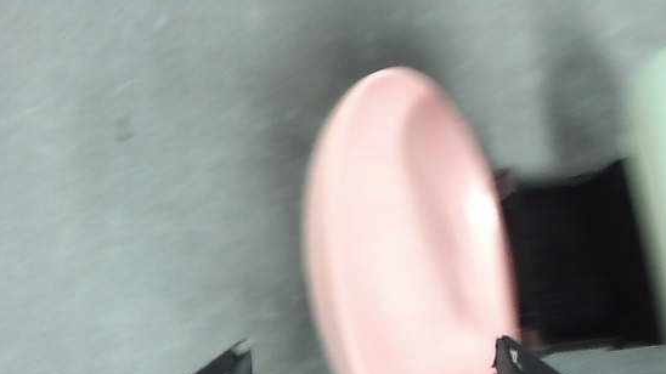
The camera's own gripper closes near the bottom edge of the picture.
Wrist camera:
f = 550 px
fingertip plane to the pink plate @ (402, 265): 0.17 metres
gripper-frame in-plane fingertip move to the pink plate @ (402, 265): 0.01 metres right and 0.05 metres down
